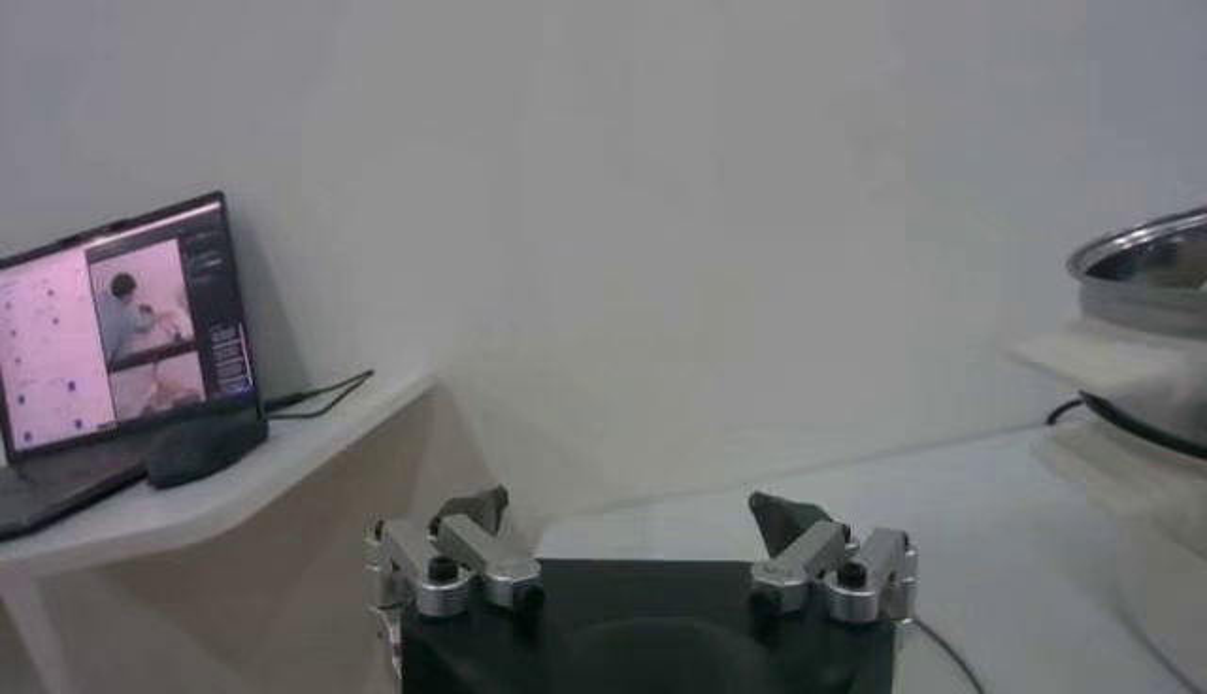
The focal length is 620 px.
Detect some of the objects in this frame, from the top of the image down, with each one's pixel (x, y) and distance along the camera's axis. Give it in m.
1. metal pot: [1147, 281], 0.356 m
2. black laptop: [115, 334], 0.715 m
3. black computer mouse: [191, 449], 0.473 m

